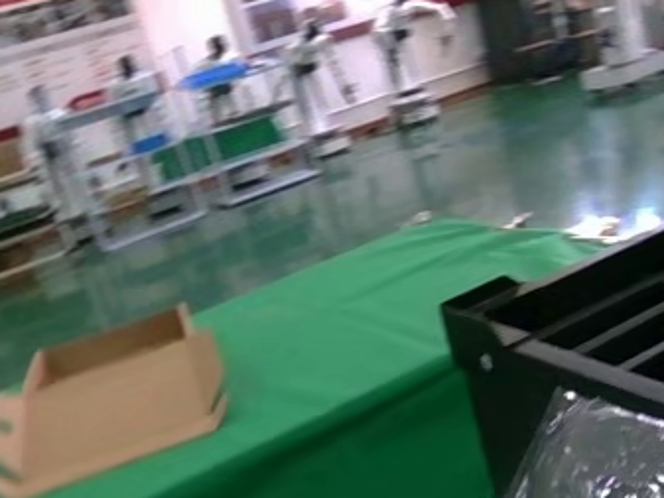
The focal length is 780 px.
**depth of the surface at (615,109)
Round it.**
Roughly 253 inches from the viewpoint.

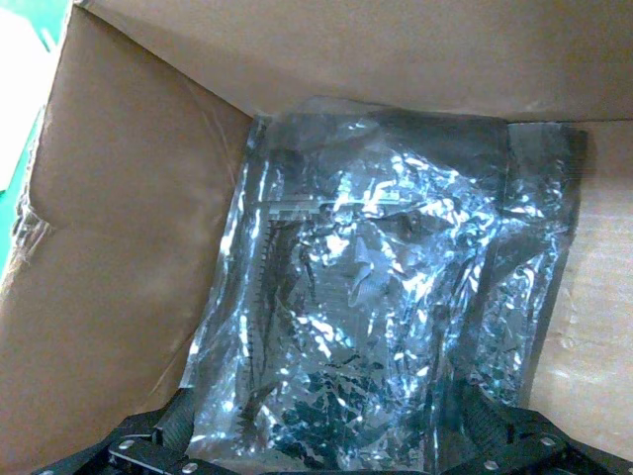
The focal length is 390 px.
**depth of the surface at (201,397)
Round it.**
Roughly 9 inches from the viewpoint.

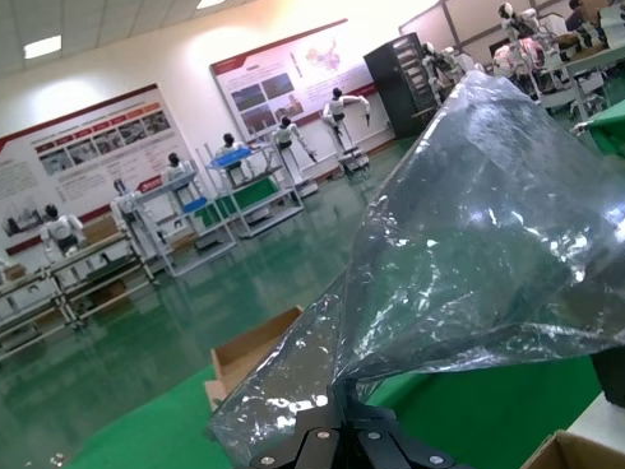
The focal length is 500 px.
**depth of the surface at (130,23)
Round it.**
Roughly 289 inches from the viewpoint.

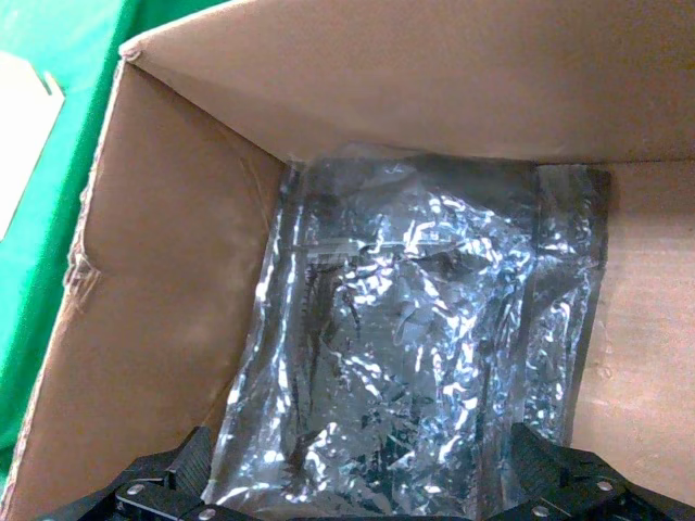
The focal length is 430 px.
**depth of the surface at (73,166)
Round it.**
Roughly 24 inches from the viewpoint.

